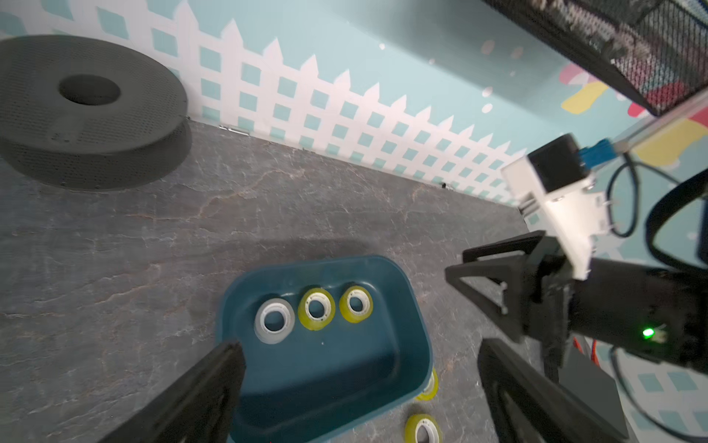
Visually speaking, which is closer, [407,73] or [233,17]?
[233,17]

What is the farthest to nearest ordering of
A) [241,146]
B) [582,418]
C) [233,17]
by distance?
[241,146] → [233,17] → [582,418]

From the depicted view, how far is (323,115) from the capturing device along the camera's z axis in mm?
489

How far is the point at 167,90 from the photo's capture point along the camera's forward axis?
0.351m

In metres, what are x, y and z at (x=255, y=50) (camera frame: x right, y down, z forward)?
(-0.160, -0.243, 0.390)

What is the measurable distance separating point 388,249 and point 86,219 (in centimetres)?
42.0

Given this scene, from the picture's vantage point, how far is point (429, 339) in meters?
0.325

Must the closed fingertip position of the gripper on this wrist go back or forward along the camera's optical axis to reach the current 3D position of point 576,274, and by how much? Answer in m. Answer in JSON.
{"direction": "forward", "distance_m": 0.078}

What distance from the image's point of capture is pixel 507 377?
0.255 ft

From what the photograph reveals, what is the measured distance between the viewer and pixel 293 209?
0.419m

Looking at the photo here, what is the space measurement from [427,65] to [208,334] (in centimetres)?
50.0

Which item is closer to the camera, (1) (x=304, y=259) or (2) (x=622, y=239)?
(1) (x=304, y=259)

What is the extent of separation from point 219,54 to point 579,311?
0.525 meters

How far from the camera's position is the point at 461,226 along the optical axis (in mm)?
593

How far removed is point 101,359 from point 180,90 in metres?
0.326

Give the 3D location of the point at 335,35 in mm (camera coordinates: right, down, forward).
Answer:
(-33, -262, 385)

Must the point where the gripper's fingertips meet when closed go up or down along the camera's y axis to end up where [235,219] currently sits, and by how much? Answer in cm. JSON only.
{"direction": "up", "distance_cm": 4.4}

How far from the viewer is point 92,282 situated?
0.867 feet

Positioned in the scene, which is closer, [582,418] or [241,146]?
[582,418]

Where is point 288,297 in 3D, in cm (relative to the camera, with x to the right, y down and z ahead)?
(-9.4, 10.6, 33.8)

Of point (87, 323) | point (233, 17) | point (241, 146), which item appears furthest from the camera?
point (241, 146)

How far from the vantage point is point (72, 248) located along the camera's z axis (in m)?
0.272

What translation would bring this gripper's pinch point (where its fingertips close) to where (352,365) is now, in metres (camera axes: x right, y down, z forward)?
(-0.006, 0.137, 0.233)

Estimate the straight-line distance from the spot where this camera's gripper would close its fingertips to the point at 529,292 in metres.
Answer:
0.163

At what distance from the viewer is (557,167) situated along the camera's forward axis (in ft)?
0.573

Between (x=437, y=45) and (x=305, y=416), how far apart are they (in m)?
0.531

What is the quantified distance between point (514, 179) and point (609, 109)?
0.593m
